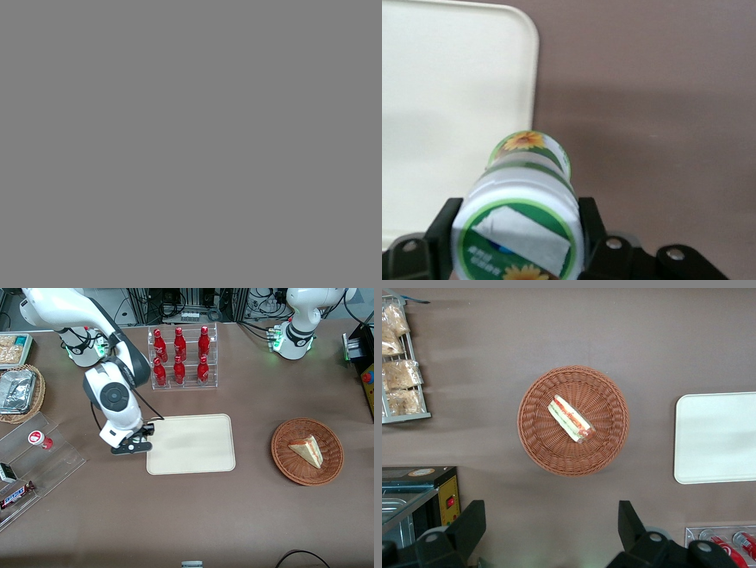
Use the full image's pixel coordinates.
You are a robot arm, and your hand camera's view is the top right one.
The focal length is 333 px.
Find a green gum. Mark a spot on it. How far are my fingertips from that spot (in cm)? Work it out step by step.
Where the fingertips would meet: pixel (522, 209), depth ≈ 15.5 cm
Green gum: pixel (519, 228), depth ≈ 12.5 cm
Forward = object depth - fingertip depth = 12.5 - 15.5 = -3.0 cm
Right of the fingertips ≈ 0.1 cm
Down from the fingertips ≈ -0.3 cm
Total distance = sqrt(forward^2 + right^2 + down^2) = sqrt((-3.0)^2 + 0.1^2 + (-0.3)^2) = 3.0 cm
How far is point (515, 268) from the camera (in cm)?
12.8
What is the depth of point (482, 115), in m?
0.340
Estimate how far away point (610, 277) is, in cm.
8.4
